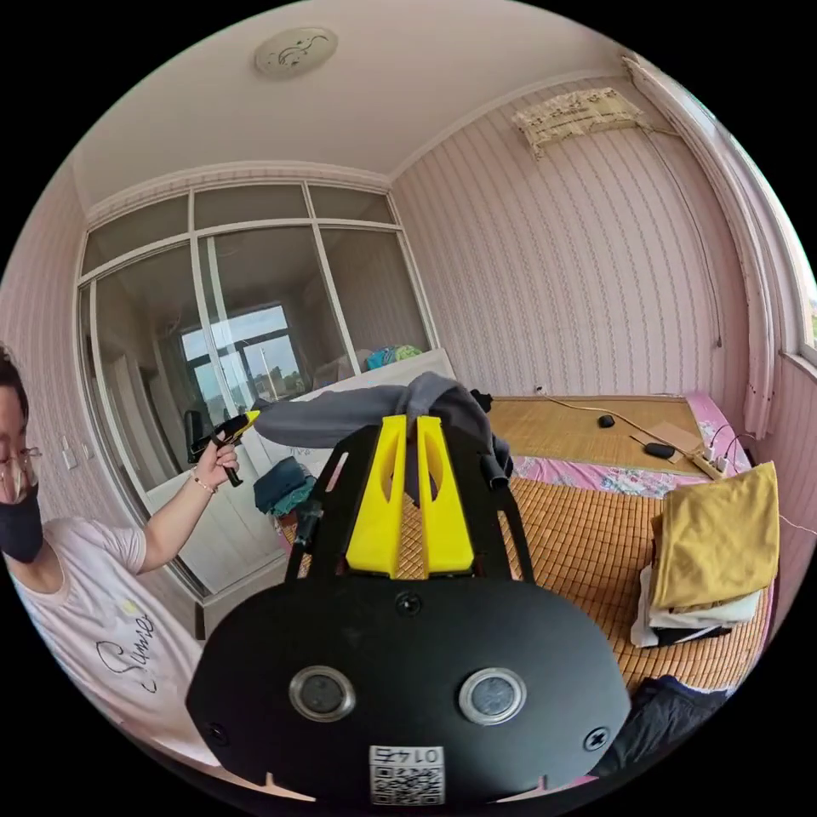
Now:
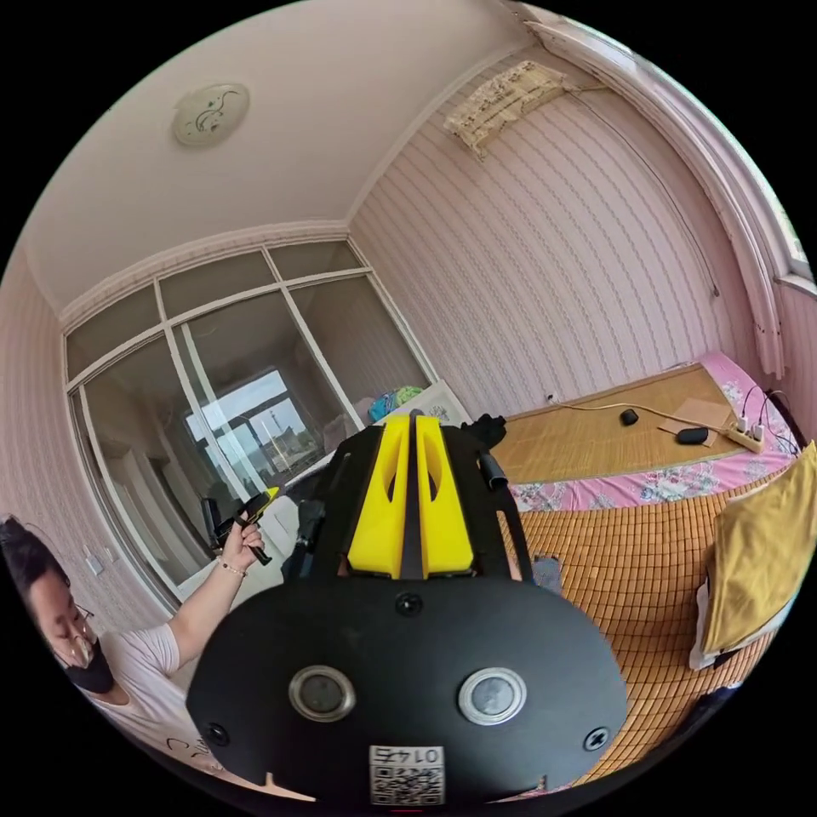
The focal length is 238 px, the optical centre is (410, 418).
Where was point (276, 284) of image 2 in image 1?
[308, 219]
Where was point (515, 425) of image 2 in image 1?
[500, 404]
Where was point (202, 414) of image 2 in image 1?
[211, 330]
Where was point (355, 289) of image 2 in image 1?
[381, 243]
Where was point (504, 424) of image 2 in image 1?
[490, 402]
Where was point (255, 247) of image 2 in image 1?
[297, 180]
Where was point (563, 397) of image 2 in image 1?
[551, 392]
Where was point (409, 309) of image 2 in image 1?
[429, 274]
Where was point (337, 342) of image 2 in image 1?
[353, 288]
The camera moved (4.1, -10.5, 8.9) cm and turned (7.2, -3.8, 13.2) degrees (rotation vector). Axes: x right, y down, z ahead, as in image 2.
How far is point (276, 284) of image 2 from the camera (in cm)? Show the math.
Same point in image 1: (308, 219)
Lens distortion: too large to triangulate
Depth by eye: about 149.4 cm
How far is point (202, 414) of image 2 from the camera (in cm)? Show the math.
Same point in image 1: (211, 330)
Lens distortion: too large to triangulate
Depth by eye: about 110.8 cm
